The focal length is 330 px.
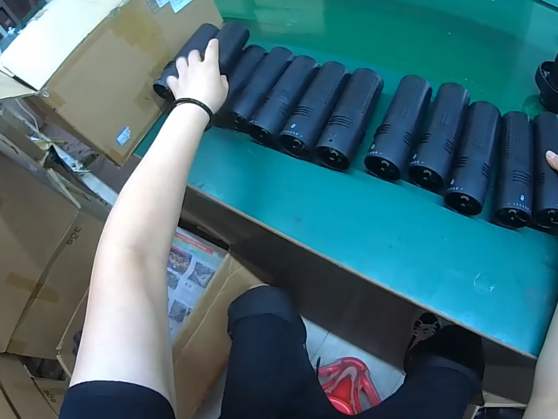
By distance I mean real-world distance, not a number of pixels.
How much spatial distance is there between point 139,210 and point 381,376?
0.958 metres

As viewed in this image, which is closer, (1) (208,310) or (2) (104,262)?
(2) (104,262)

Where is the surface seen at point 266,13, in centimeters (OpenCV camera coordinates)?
(-7.6, -122.4, 180.5)

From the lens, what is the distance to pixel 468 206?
0.367 metres

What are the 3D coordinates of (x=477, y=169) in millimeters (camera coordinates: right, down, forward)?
(246, -48, 354)

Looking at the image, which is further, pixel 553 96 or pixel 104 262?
pixel 553 96

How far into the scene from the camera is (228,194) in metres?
0.497

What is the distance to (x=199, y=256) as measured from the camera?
0.978 metres

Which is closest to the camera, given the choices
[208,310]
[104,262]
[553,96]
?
[104,262]

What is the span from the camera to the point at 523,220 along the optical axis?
0.336 metres

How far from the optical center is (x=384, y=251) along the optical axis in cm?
40.1

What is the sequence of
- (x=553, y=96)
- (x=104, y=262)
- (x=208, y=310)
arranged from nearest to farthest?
1. (x=104, y=262)
2. (x=553, y=96)
3. (x=208, y=310)

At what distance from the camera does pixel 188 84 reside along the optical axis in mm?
420

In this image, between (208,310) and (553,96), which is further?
(208,310)

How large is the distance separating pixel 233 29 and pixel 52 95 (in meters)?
0.334

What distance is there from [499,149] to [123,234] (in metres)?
0.466

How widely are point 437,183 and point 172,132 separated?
339 millimetres

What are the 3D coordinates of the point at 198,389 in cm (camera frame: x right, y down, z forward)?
(-22.5, 50.5, 80.5)

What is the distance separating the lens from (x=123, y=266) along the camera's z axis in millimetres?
273

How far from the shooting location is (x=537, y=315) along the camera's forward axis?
30.6cm

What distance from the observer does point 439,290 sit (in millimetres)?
359

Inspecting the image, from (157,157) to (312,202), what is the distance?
0.714 feet

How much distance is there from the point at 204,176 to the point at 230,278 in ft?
1.368
